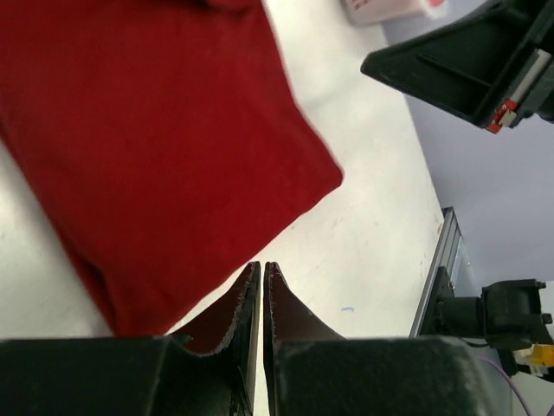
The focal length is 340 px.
Estimate depth: point column 141, row 252. In centimeters, please. 17.3 cm
How far is point column 527, row 96 from me, looking through this camera? In centimeters, please. 19.8 cm
In the actual world, point column 473, row 113 is how far from point column 525, row 43? In centimeters, please. 4.4 cm
So how far away from us is point column 48, row 89 in this picture? In centimeters, please. 15.3 cm
Find the distance between point column 183, row 315 and point column 141, row 252. In centimeters, please. 4.5 cm
Could you estimate how much farther point column 334, row 236 is from the camera than point column 525, row 43? In centimeters, please. 16.1 cm
Report the depth value at point column 183, row 315. In centimeters, please. 19.2 cm
How far away from the viewer does point column 473, row 113 sit? In centimeters, please. 21.7 cm
